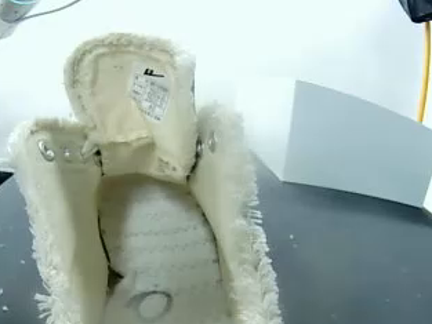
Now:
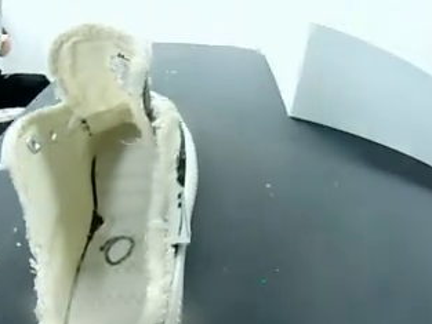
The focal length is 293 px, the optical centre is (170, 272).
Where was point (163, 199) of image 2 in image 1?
[243, 194]
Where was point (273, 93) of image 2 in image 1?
[257, 164]
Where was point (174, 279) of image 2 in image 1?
[271, 304]
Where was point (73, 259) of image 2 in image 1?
[94, 316]
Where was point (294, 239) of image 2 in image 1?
[335, 280]
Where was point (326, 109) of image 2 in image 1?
[313, 168]
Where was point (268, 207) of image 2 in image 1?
[297, 255]
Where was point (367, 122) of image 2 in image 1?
[351, 174]
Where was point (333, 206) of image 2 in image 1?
[353, 248]
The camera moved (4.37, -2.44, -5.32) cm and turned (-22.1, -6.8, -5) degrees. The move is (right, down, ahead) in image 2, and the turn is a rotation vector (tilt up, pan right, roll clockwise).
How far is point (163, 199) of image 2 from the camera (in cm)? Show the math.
Same point in image 1: (243, 194)
Lens distortion: small
With the camera's turn undone = (243, 194) rotated by (22.1, 6.8, 5) degrees = (316, 55)
Shift in x = 316 - 163 = 153 px
Pixels from centre = 316 - 170 = 146 px
Depth = (focal length * move right - pixels from centre * move ahead) / shift = (293 * 4.37 - 146 * (-5.32)) / 153 = (1280.41 - (-776.72)) / 153 = 2057.13 / 153 = 13.4 cm
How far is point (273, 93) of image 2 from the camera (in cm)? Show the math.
Same point in image 1: (257, 164)
Lens distortion: too large to triangulate
Depth ≈ 36.2 cm
